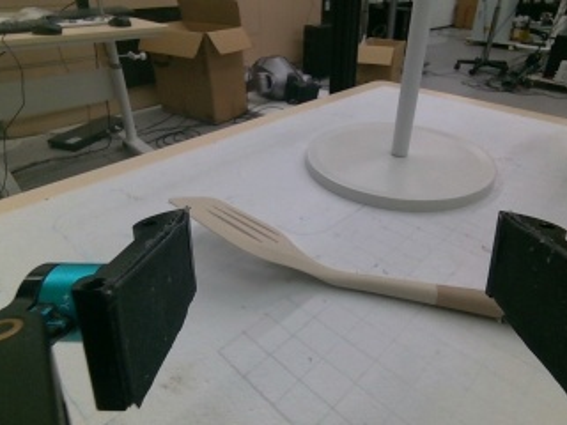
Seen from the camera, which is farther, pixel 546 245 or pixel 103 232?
pixel 103 232

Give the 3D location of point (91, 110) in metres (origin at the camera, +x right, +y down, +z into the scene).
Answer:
(-1.106, -0.588, 2.270)

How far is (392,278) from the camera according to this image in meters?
0.27

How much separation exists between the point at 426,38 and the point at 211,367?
0.34 m

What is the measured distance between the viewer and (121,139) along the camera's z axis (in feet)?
6.91

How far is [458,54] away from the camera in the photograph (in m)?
4.08

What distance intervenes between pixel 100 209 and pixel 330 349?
25.7 centimetres

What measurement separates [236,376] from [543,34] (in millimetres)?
4434

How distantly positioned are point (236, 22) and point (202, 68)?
0.35 m

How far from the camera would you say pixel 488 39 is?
3.51 meters

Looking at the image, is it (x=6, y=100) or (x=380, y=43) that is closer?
(x=6, y=100)

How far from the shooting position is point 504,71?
3.18 m

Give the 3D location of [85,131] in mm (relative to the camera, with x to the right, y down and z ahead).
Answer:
(-1058, -433, 2115)

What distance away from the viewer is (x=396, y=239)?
1.039 feet

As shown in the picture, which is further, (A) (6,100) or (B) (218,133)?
(A) (6,100)

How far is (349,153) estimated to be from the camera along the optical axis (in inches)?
17.18

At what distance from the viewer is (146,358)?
74mm
